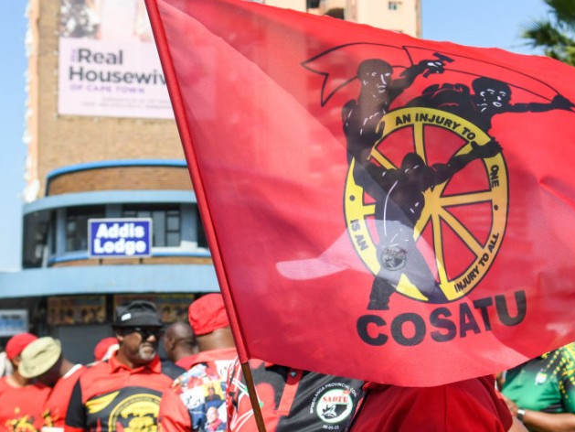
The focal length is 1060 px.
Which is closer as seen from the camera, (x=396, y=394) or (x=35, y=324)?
(x=396, y=394)

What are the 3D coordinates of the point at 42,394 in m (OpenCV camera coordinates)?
(-1.92, 1.40, 8.35)

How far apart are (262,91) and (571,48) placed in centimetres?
1508

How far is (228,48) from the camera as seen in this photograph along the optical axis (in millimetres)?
3490

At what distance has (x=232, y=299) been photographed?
3324mm

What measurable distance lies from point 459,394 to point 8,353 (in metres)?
6.38

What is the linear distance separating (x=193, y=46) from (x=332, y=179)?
652 mm

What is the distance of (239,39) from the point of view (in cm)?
350

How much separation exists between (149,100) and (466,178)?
4990cm

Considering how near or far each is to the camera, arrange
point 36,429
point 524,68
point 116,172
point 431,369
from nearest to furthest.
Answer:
point 431,369
point 524,68
point 36,429
point 116,172

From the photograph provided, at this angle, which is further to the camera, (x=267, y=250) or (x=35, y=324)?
(x=35, y=324)

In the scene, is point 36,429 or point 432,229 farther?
point 36,429

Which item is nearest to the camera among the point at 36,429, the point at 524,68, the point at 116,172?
the point at 524,68

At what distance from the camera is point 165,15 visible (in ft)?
11.5

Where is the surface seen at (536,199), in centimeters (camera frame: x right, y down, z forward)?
(77, -5, 327)

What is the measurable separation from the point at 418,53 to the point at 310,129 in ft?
1.50

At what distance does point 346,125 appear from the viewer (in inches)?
133

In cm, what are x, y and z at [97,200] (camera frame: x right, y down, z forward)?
(-690, -55, 3873)

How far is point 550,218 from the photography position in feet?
10.7

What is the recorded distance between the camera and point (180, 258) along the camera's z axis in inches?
1553

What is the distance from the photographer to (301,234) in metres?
3.33

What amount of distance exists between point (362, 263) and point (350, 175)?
30 cm

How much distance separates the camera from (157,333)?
6.75 meters
